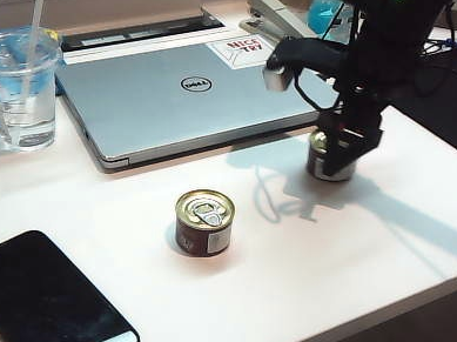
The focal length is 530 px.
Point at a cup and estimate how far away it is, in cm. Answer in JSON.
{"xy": [20, 88], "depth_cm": 54.7}
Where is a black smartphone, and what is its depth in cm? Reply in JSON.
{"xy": [69, 339], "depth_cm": 40.7}
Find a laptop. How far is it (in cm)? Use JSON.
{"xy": [153, 106], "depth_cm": 64.8}
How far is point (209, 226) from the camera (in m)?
0.467
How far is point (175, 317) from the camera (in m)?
0.436
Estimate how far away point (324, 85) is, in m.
0.701
